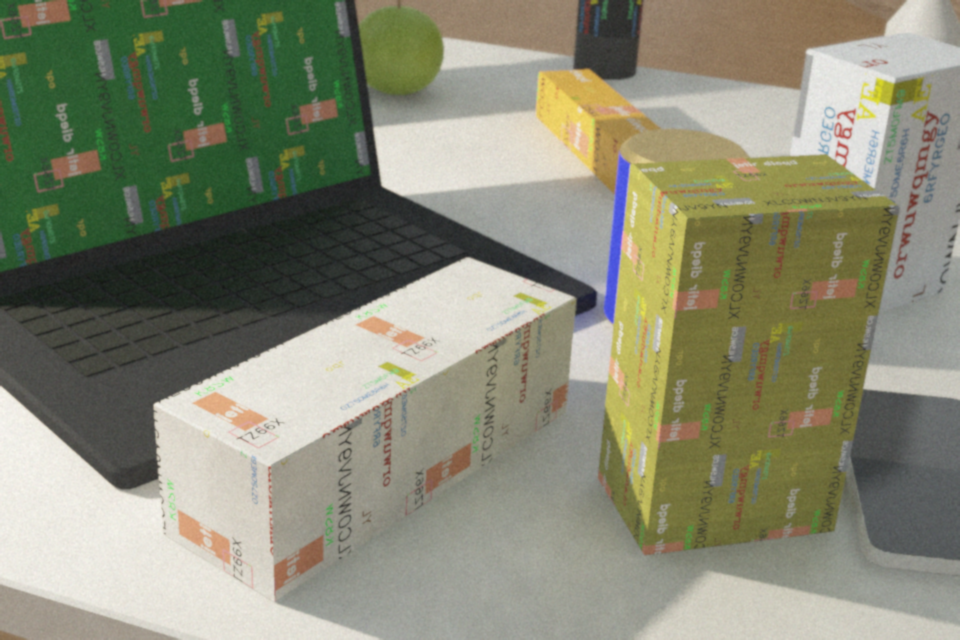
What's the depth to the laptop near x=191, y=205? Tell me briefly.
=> Roughly 86.0 cm.
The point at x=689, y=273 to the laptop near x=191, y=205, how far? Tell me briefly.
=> Somewhere around 42.0 cm.
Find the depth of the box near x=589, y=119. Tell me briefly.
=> Somewhere near 102.7 cm.
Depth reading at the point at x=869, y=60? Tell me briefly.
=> About 78.1 cm from the camera.
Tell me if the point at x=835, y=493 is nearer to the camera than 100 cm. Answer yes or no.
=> Yes
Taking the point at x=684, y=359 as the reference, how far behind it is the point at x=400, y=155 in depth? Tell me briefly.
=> Looks like 48.8 cm.
